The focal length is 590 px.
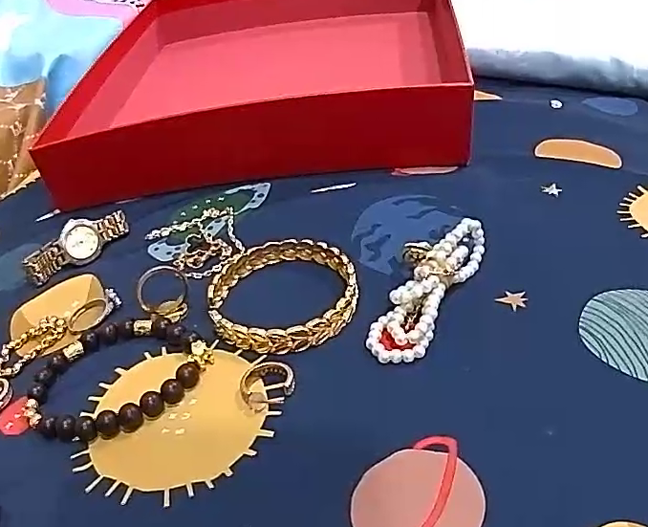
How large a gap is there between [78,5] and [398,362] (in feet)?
1.920

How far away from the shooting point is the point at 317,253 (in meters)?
0.241

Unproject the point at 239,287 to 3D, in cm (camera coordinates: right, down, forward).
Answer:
(-3.4, 0.9, 23.5)

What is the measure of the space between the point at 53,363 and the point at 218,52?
33.5 centimetres

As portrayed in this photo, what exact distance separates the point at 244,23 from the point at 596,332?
0.418m

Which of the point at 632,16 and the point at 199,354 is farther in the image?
the point at 632,16

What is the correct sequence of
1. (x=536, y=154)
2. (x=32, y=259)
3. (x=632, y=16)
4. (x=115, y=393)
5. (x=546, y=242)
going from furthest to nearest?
(x=632, y=16) > (x=536, y=154) > (x=32, y=259) > (x=546, y=242) > (x=115, y=393)

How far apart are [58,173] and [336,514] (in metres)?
0.262

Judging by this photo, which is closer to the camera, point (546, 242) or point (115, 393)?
point (115, 393)

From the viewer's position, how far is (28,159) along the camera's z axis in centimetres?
42.1

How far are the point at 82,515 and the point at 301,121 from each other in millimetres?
206

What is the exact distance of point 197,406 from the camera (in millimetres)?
184

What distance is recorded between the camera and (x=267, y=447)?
0.547 feet

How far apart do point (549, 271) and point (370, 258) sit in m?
0.071

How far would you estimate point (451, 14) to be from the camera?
0.352 metres

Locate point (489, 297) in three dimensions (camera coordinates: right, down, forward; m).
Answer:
(0.060, 0.012, 0.210)

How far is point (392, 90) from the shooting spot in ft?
0.909

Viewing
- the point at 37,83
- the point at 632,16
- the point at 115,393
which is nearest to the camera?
the point at 115,393

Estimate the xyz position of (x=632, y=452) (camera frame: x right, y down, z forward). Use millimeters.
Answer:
(87, 51, 145)

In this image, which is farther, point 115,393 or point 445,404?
point 115,393

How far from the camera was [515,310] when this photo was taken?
20.3 centimetres

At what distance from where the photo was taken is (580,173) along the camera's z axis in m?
0.289

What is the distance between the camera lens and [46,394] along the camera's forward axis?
0.646ft
